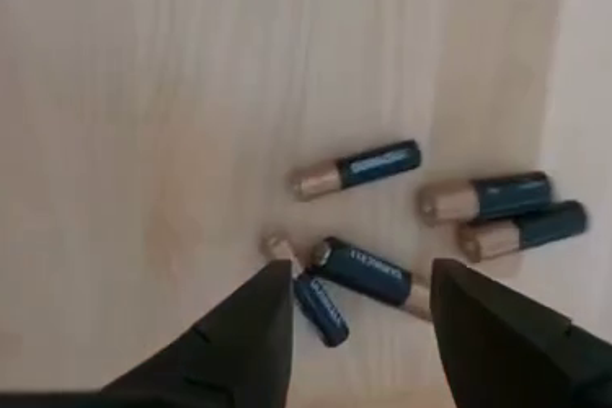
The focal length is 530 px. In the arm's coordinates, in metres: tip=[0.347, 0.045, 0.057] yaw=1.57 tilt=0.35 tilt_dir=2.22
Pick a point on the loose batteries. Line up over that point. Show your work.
Loose batteries: at (356, 168)
Spot straight below the gripper: (291, 216)
Offset right in the picture ≈ 0.018 m
Offset up in the picture ≈ 0.016 m
Picture right, in the arm's axes = (cos(yaw), sin(yaw)) = (cos(1.57), sin(1.57)) = (0.001, 1.000)
Picture up, in the arm's axes = (-sin(yaw), cos(yaw)) = (-1.000, 0.001)
Move = offset right × picture right + offset up × picture up = 0.018 × (0.001, 1.000) + 0.016 × (-1.000, 0.001) = (-0.016, 0.018) m
New position = tip + move = (0.347, 0.045) + (-0.016, 0.018) = (0.331, 0.063) m
Distance to move = √((-0.016)² + 0.018²) = 0.024 m
Lined up before the move (within 0.02 m)? 0.024 ≥ 0.02, so no
